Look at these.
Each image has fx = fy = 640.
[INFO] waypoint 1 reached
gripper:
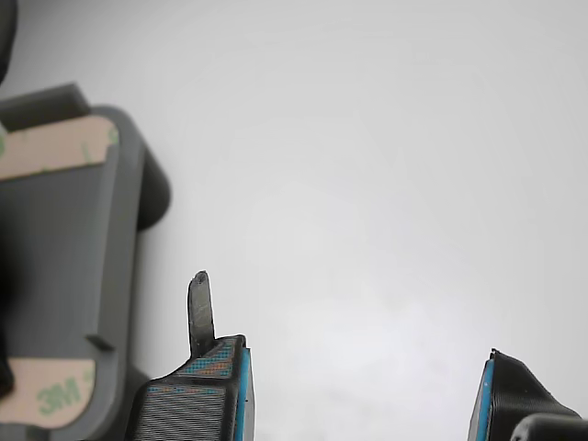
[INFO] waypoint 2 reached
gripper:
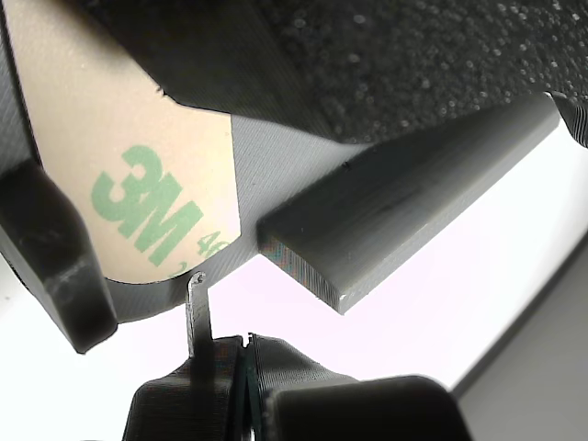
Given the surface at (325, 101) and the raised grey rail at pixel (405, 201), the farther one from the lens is the raised grey rail at pixel (405, 201).
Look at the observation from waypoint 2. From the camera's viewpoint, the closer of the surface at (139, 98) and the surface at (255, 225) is the surface at (139, 98).
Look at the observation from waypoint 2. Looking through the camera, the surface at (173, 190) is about 95 millimetres away.
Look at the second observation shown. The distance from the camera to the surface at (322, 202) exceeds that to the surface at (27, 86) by 55 millimetres.
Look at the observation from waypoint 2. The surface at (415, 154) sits 132 millimetres from the camera.
